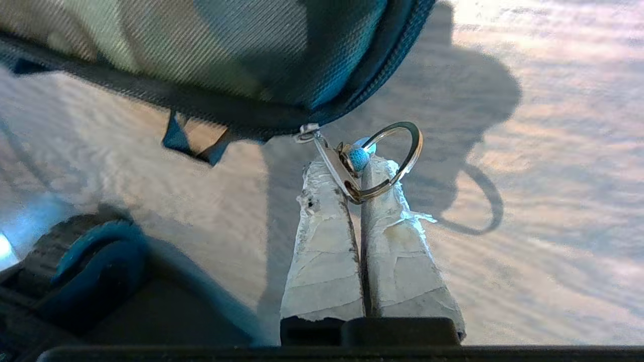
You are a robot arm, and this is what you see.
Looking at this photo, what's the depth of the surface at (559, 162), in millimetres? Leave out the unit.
256
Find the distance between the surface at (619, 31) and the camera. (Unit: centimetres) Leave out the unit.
20.4
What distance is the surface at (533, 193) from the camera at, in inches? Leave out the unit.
10.9
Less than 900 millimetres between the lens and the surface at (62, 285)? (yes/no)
Yes
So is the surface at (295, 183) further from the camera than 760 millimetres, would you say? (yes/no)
No
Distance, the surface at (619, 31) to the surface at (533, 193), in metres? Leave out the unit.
0.127
